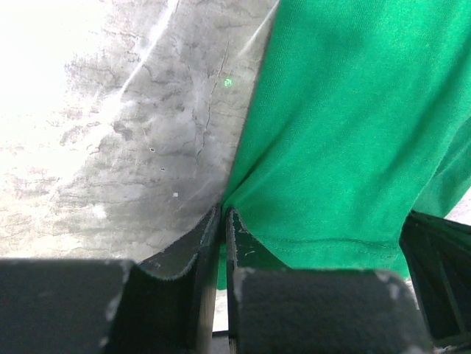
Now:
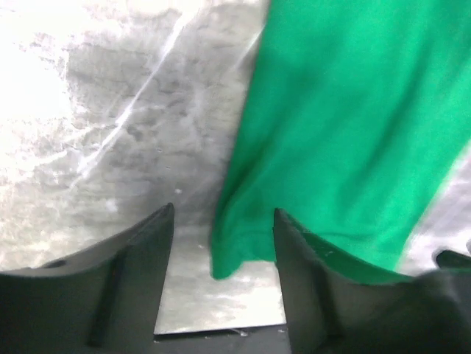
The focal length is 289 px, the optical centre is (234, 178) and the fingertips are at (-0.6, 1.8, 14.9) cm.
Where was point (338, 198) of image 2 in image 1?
[356, 203]
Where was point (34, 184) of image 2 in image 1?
[7, 189]
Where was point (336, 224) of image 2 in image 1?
[351, 230]
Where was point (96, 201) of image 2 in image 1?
[81, 207]
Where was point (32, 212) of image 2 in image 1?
[7, 220]
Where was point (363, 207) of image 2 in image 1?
[383, 213]
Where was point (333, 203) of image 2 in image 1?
[350, 207]
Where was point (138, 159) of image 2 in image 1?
[128, 160]
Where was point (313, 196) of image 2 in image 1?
[325, 199]
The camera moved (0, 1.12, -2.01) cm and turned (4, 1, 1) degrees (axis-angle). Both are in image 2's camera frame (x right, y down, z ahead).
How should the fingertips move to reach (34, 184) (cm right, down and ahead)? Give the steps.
Same point in image 1: (7, 189)
Lens distortion: small
Without the rotation = (7, 189) rotated by (-4, -1, -1) degrees = (-2, 214)
Disparity in x = -2 − 34 = -36 px
Pixels from centre = -2 − 234 = -236 px
Depth = (focal length × move right − pixels from centre × move ahead) / disparity = (289 × 0 − (-236) × (-2.01)) / (-36) = (0 − 474.36) / (-36) = -474.36 / (-36) = 13.2 cm
Right of the camera = (x − centre x) × depth / focal length = (34 − 234) × 13.2 / 289 = -9.1 cm
Down from the camera = (y − centre y) × depth / focal length = (184 − 178) × 13.2 / 289 = 0.3 cm
From the fingertips = (right, down, depth) − fingertips = (-9.1, 0.3, 13.2) − (-0.6, 1.8, 14.9) = (-8.5, -1.5, -1.7) cm
Would the fingertips close on that exact spot? no
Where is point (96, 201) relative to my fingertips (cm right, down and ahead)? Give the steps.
Same point in image 1: (81, 207)
Lens distortion: small
Without the rotation = (81, 207) rotated by (-4, -1, -1) degrees = (74, 231)
Disparity in y = 231 − 201 = 30 px
Pixels from centre = 231 − 178 = 53 px
Depth = (focal length × move down − pixels from centre × move ahead) / disparity = (289 × 1.12 − 53 × (-2.01)) / 30 = (323.68 − (-106.53)) / 30 = 430.21 / 30 = 14.3 cm
Right of the camera = (x − centre x) × depth / focal length = (96 − 234) × 14.3 / 289 = -6.8 cm
Down from the camera = (y − centre y) × depth / focal length = (201 − 178) × 14.3 / 289 = 1.1 cm
From the fingertips = (right, down, depth) − fingertips = (-6.8, 1.1, 14.3) − (-0.6, 1.8, 14.9) = (-6.2, -0.7, -0.6) cm
Would the fingertips close on that exact spot? no
